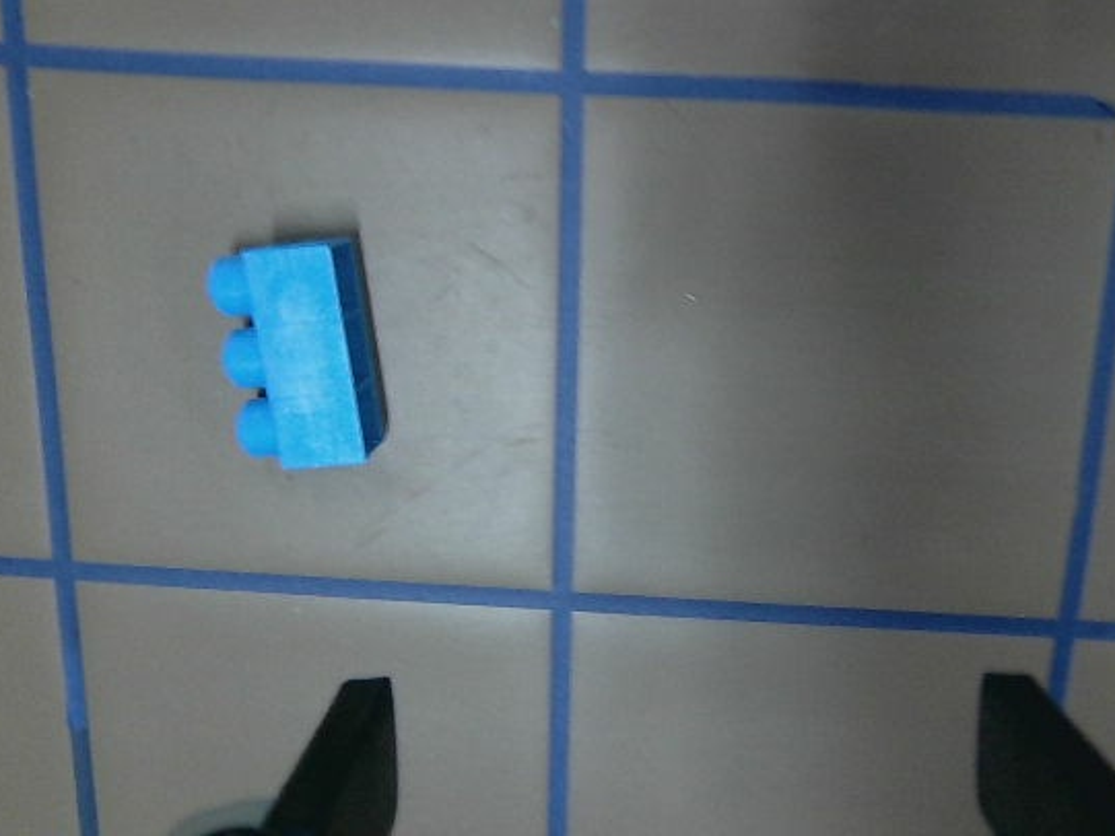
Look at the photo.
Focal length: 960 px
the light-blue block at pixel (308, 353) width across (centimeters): 6
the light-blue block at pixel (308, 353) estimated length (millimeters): 100
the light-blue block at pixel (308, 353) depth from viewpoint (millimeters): 406
